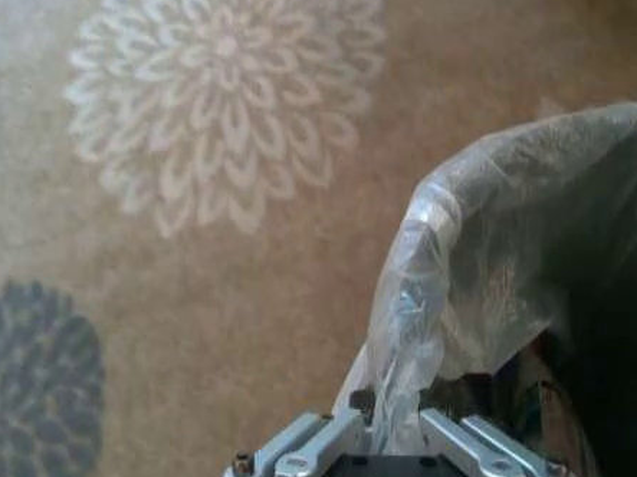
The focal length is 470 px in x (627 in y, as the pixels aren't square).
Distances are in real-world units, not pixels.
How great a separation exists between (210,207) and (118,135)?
0.509ft

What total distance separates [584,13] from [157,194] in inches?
24.38

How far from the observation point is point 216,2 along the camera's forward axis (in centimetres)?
71.7

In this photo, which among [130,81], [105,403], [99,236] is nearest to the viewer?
[105,403]

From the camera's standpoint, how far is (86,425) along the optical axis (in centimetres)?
52.3

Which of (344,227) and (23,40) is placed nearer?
(344,227)

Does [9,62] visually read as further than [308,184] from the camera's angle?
Yes

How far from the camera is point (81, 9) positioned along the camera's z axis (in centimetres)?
72.6

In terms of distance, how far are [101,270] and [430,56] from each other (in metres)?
0.472

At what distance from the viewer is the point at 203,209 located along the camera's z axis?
59.7 cm

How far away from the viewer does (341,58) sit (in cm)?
66.2

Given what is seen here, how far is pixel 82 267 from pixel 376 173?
14.34 inches

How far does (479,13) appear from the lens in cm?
65.8

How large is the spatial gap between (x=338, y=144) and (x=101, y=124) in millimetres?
317

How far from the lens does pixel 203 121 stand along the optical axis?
64.2 cm

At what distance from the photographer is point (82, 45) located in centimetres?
70.1

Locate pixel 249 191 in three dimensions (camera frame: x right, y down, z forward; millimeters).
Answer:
(-86, -45, 601)

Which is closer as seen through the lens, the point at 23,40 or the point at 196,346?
the point at 196,346

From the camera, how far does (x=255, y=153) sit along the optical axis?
2.035ft

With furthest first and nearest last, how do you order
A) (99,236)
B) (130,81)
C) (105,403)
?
1. (130,81)
2. (99,236)
3. (105,403)

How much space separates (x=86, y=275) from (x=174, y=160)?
0.484ft

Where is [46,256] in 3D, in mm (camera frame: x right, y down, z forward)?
(-325, 16, 589)

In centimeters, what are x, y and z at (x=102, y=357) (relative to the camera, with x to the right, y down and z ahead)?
(-24.1, 10.0, 54.6)
